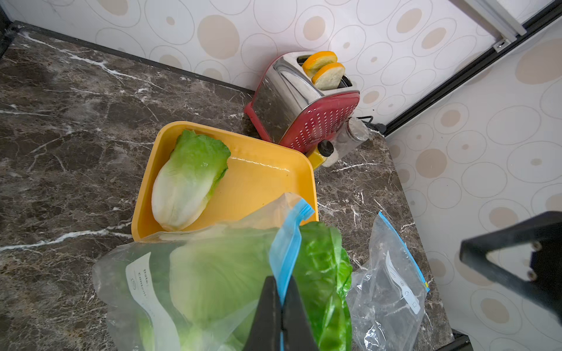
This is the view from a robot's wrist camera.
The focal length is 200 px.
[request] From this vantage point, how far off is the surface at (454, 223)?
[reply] about 66.6 cm
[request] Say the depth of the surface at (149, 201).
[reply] about 33.6 cm
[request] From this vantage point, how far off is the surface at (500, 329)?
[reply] about 55.1 cm
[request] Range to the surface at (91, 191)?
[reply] about 35.4 cm
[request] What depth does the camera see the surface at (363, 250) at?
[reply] about 56.5 cm
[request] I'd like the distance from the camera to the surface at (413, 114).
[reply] about 80.8 cm
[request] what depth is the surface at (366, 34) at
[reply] about 54.5 cm
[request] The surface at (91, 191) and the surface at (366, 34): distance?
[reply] about 72.8 cm
